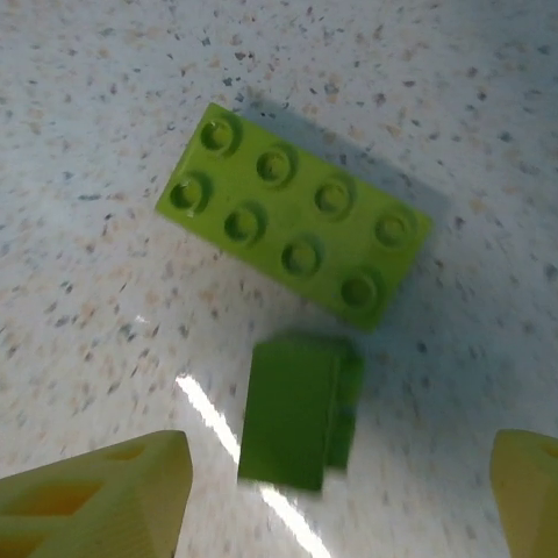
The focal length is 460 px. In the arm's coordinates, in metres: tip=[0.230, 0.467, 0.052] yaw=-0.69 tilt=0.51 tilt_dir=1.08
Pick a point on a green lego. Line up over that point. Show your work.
Green lego: pixel (314, 227)
Where the gripper would land: (343, 439)
Offset right in the picture ≈ -0.007 m
Offset up in the picture ≈ 0.049 m
Picture right, in the arm's axes = (cos(yaw), sin(yaw)) = (cos(-0.69), sin(-0.69)) = (0.771, -0.637)
Picture up, in the arm's axes = (-sin(yaw), cos(yaw)) = (0.637, 0.771)
Move = offset right × picture right + offset up × picture up = -0.007 × (0.771, -0.637) + 0.049 × (0.637, 0.771) = (0.026, 0.042) m
New position = tip + move = (0.230, 0.467) + (0.026, 0.042) = (0.256, 0.509) m
Length of the move = √(0.026² + 0.042²) = 0.049 m
Lined up before moving (within 0.02 m)? 0.049 ≥ 0.02, so no
